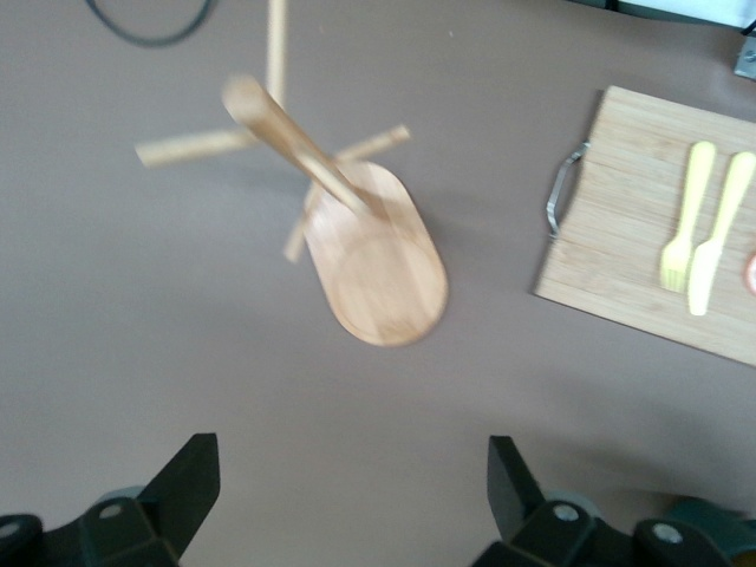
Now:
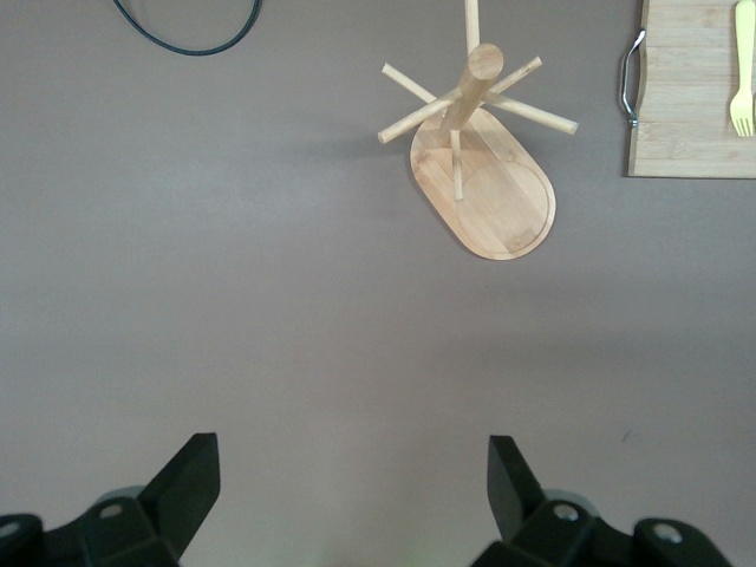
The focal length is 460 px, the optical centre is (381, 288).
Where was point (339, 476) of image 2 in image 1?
hidden
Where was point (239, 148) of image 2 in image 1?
[144, 143]
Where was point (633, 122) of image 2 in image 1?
[552, 237]
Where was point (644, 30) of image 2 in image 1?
[588, 142]
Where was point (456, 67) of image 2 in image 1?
[381, 125]
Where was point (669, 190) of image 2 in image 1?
[578, 325]
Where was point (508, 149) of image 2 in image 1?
[408, 225]
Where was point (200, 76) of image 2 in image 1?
[131, 63]
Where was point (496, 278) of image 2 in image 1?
[360, 360]
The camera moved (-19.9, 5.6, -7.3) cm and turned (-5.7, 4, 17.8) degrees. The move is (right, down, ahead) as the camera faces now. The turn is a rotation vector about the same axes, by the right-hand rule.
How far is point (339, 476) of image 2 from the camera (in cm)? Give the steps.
Match in image 1: hidden, so can't triangulate
Depth by eye: about 66.6 cm
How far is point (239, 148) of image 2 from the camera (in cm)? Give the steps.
Match in image 1: (144, 143)
Lens distortion: small
Corrected for the turn = (144, 143) rotated by (5.7, -4, -17.8) degrees = (51, 176)
Shift in x = 51 - 239 = -188 px
Pixels from centre = 51 - 381 = -330 px
Depth = (focal length * move right - pixels from centre * move ahead) / shift = (460 * (-19.9) - (-330) * (-7.3)) / (-188) = (-9154 - 2409) / (-188) = -11563 / (-188) = 61.5 cm
